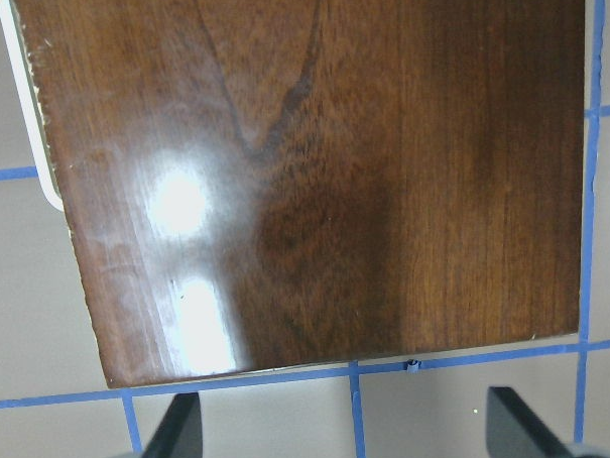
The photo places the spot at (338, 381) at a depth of 0.493 m.
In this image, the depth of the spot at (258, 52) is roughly 0.216 m.
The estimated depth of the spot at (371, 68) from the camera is 0.219 m.
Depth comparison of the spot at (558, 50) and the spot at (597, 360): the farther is the spot at (597, 360).
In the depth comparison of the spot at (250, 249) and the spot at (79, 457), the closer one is the spot at (250, 249).
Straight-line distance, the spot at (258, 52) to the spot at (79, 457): 0.496 m.
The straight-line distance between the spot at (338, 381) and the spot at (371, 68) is 0.362 m.
